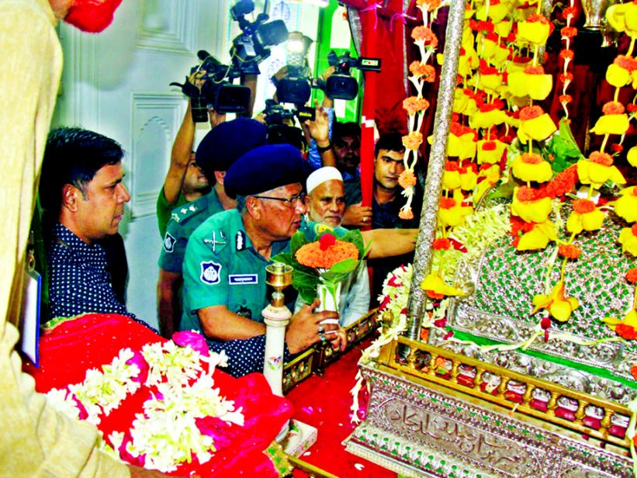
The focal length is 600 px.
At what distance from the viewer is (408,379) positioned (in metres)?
2.33

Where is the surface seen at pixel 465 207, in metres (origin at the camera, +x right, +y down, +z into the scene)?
(0.68, -0.14, 2.77)

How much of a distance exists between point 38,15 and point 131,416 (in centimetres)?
118

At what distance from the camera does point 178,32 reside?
2633 millimetres

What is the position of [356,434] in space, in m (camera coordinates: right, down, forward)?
(0.15, 0.79, 2.43)

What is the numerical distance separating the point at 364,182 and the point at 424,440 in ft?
5.76

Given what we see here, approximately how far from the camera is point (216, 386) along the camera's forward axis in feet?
6.14

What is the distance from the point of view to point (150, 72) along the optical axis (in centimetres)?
255

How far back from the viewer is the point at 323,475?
2.01 metres

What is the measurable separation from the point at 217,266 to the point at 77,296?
826mm

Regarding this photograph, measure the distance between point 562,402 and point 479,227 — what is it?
859 millimetres

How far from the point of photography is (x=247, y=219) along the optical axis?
123 inches

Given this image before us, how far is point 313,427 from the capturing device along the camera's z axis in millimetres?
2506

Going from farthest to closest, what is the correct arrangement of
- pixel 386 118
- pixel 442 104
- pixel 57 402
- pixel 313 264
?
pixel 386 118
pixel 313 264
pixel 442 104
pixel 57 402

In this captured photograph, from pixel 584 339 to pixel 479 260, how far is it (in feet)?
1.80

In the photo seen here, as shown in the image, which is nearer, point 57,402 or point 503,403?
point 57,402

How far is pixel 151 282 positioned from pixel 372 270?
1560 mm

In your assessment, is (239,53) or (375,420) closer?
(375,420)

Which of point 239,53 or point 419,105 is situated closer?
point 419,105

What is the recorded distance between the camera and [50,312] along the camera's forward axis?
2.22m

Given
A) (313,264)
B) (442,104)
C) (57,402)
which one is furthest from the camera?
(313,264)

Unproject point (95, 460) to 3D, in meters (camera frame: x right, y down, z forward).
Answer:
(-0.37, 0.37, 1.00)

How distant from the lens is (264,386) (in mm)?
1847
